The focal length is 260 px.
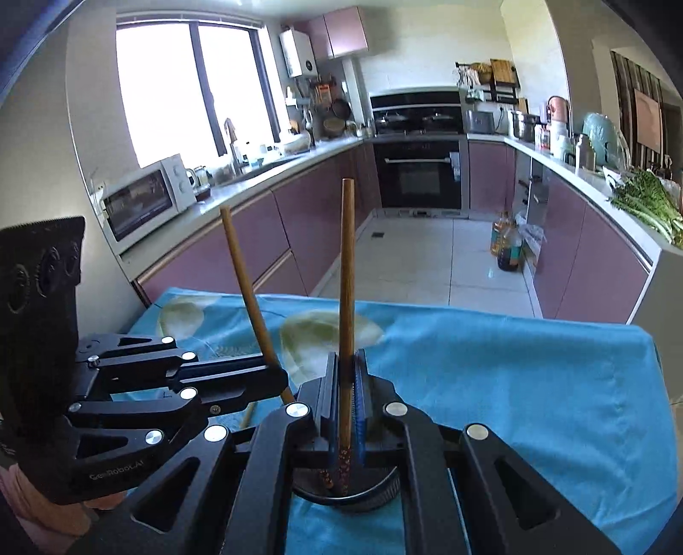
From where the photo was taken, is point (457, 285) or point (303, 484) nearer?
point (303, 484)

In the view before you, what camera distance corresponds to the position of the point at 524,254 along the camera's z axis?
4.535 feet

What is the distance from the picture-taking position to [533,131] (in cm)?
117.9

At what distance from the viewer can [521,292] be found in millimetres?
1313

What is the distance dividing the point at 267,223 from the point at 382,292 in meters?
0.80

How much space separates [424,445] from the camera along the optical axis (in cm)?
6.1

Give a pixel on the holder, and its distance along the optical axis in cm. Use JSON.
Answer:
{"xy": [363, 498], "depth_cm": 10.6}

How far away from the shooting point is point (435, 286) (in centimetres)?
151.7

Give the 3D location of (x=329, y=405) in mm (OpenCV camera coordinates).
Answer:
(-4, 37, 82)

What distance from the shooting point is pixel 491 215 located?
2.00 meters

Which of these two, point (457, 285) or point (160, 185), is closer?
point (160, 185)

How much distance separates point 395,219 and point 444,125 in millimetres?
1017

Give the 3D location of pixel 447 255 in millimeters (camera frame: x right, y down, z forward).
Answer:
(744, -279, 1738)

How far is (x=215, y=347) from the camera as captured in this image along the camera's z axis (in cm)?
34.7

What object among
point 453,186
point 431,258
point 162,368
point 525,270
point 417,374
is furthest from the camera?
point 453,186

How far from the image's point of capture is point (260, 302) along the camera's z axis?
39.7 centimetres

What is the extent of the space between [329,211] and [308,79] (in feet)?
5.31

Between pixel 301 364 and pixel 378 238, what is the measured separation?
6.243ft
